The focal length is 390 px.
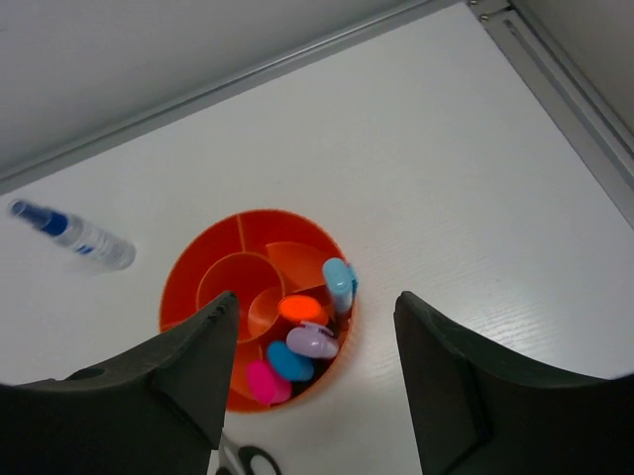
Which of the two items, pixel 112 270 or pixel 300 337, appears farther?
pixel 112 270

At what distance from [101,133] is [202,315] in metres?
0.506

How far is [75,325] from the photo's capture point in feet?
1.337

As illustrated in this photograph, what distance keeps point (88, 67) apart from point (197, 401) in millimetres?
496

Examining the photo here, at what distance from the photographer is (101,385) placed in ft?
0.208

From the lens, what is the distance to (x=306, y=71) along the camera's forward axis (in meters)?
0.468

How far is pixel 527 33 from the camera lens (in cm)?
44.7

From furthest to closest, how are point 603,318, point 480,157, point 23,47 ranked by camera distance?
1. point 23,47
2. point 480,157
3. point 603,318

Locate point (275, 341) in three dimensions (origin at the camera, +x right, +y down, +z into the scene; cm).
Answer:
(-2.7, 6.0, 22.9)

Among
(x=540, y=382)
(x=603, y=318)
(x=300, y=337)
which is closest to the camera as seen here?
(x=540, y=382)

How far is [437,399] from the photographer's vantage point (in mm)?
98

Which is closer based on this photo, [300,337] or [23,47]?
[300,337]

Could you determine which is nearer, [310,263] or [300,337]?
[300,337]

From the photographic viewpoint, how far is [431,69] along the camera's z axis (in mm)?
436

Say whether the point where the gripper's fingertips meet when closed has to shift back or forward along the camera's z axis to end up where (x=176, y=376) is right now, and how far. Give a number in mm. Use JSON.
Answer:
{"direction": "back", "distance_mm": 64}

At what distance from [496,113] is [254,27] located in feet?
0.996

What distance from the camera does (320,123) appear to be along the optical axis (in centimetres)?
43.8

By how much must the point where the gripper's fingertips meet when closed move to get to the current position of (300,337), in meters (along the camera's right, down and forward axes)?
(-0.010, 0.031, 0.066)

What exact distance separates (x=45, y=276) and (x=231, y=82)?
0.321 metres

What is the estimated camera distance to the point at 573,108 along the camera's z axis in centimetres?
40.3

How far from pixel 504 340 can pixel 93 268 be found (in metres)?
0.423

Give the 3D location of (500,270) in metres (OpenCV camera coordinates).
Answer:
(0.160, 0.027, 0.348)

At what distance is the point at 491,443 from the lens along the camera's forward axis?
0.067 meters

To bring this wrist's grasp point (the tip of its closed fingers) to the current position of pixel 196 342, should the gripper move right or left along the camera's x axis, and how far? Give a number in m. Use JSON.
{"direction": "left", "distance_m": 0.030}

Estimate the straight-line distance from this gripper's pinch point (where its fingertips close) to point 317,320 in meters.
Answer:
0.086

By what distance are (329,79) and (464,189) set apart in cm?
20.6

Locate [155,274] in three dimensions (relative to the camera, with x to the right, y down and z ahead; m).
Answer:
(-0.177, 0.036, 0.411)
